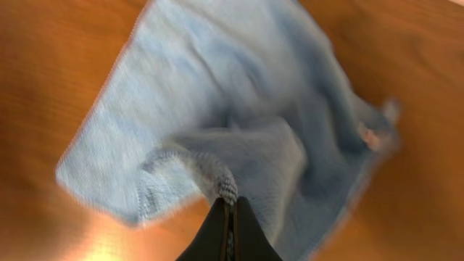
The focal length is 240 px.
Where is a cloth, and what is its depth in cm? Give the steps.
Position in the image: (228, 114)
Opposite edges: (117, 62), (356, 195)
Size in the image = sqrt((356 - 117)**2 + (195 - 62)**2) = 274 px
Physical size ~ 27.1 cm
Distance from the camera = focal length * physical size / size in the image = 240 * 27.1 / 274 = 23.7 cm
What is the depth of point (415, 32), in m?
0.279
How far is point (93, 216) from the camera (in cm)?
20.5
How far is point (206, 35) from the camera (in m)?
0.235
